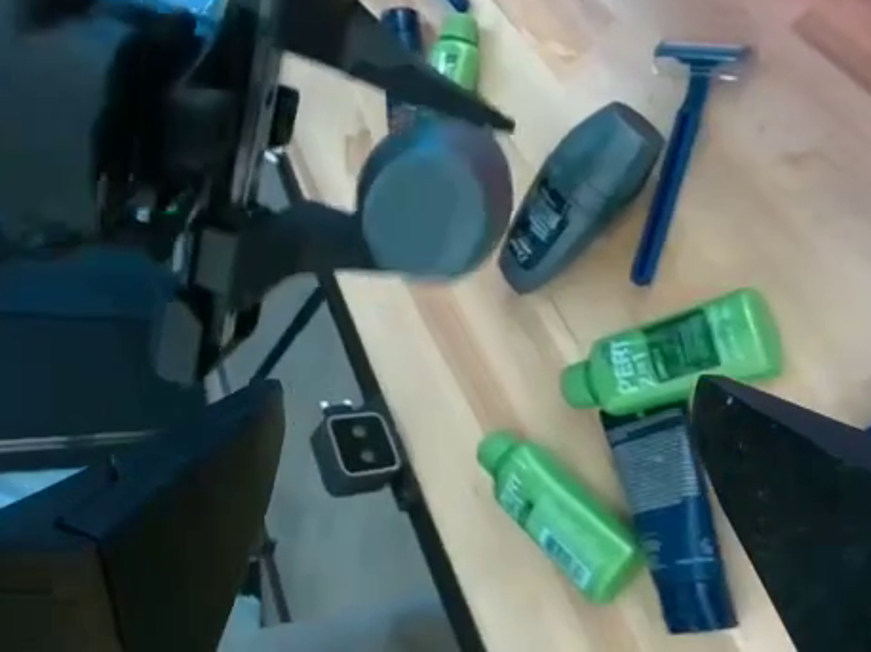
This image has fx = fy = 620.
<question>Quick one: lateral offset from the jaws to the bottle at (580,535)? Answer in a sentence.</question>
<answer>In the left-right direction, the bottle at (580,535) is displaced from the claw by 5.4 centimetres right.</answer>
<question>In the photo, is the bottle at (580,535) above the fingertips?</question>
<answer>No.</answer>
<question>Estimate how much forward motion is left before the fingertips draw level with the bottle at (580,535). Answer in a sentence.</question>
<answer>Projected onto the approach axis, the distance from the fingertips to the bottle at (580,535) comes to 13.6 centimetres.</answer>
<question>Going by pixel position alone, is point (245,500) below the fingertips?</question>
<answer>Yes.</answer>
